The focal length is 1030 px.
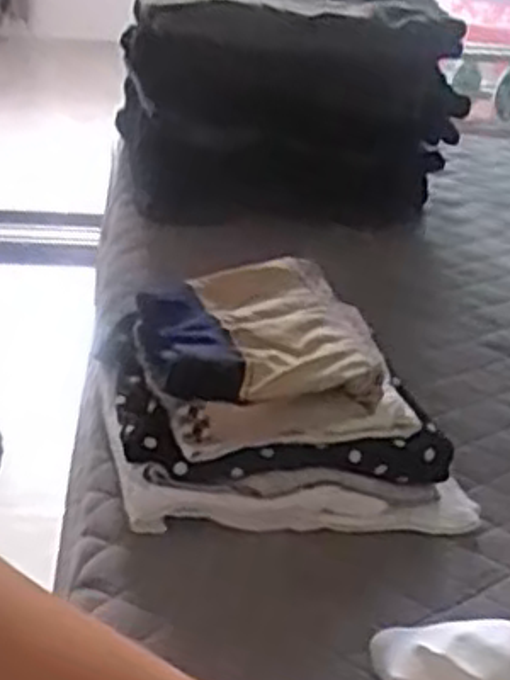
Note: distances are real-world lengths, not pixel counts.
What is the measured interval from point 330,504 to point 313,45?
592 mm

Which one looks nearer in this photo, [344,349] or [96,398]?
[344,349]

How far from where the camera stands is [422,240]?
118.8 centimetres

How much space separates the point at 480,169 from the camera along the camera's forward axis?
1.427 meters

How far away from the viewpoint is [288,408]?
0.705m

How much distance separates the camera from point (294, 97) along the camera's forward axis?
3.636ft

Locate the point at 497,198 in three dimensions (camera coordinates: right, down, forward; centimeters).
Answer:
(30.8, -17.9, 131.2)

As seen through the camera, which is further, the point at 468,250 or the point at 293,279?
the point at 468,250

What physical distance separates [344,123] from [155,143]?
20.9 centimetres

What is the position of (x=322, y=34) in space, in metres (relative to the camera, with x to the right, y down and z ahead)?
(0.073, -0.326, 1.129)

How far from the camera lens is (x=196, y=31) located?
112.6 centimetres

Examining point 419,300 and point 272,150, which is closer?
point 419,300

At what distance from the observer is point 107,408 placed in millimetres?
793

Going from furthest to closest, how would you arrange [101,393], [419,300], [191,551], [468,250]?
[468,250], [419,300], [101,393], [191,551]

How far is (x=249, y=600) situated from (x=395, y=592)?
0.100m

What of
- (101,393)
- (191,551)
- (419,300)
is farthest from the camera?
(419,300)

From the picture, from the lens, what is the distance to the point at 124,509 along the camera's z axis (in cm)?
69.1

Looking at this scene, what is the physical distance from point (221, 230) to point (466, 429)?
39.5cm

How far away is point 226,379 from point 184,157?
482 mm

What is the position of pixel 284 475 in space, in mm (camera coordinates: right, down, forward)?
(21, 94, 708)

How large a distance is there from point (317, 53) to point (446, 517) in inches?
22.75

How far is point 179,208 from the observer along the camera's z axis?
1158 millimetres

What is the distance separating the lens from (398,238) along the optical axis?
121.1 centimetres
